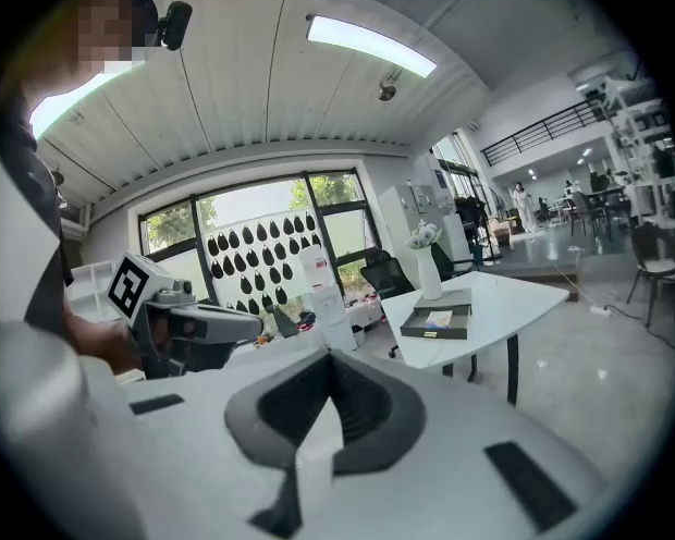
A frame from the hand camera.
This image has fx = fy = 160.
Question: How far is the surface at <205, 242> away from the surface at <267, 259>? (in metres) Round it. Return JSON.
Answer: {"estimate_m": 0.9}

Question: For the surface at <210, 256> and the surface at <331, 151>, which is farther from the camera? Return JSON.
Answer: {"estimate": "surface at <331, 151>"}

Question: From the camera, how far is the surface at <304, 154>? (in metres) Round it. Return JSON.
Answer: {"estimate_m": 2.1}

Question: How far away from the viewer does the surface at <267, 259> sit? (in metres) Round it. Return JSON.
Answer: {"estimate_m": 2.2}

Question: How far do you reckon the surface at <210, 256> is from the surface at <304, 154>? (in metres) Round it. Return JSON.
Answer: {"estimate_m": 2.0}

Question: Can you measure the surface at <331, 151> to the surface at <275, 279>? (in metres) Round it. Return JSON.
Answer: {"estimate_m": 2.1}

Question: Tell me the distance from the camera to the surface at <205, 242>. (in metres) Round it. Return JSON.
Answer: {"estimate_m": 1.9}

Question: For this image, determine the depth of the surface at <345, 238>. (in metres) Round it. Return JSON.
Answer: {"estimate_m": 2.6}

